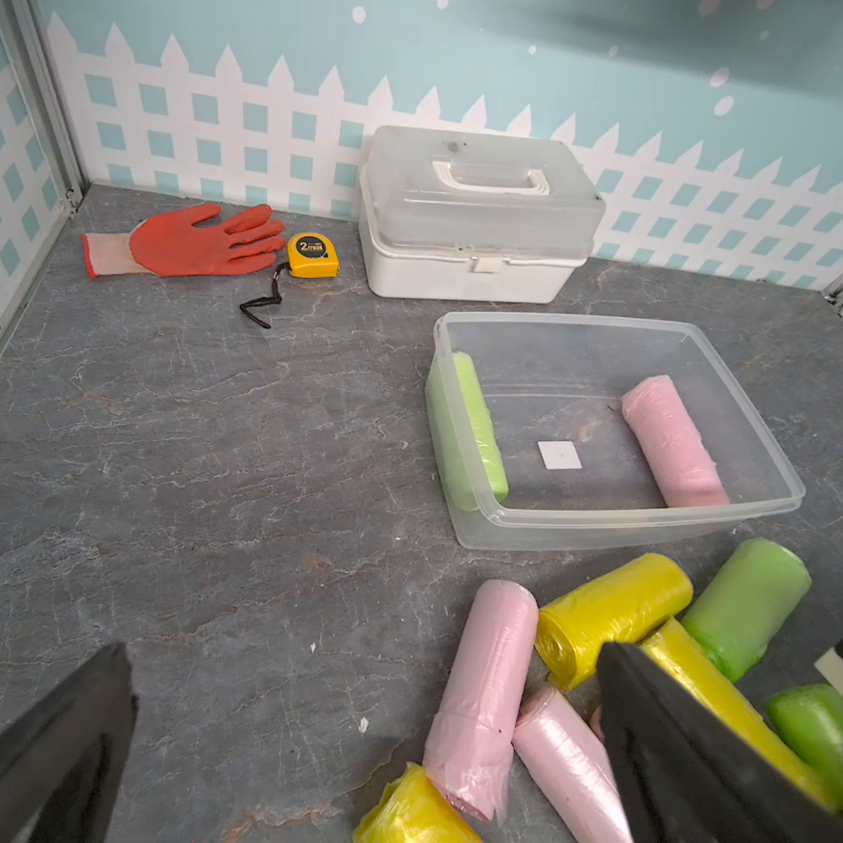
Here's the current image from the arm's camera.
If a printed copy of the photo were rotated by 180 degrees once, where would the pale green roll seen at (748, 601) be, right or left? Left
Would moving the pink roll seen at (467, 753) leftward in the camera view bring it horizontally closer to the pale green roll seen at (748, 601)? No
Which of the pale green roll seen at (748, 601) or the pink roll seen at (467, 753) sits with a smaller gap to the image's upper border? The pale green roll
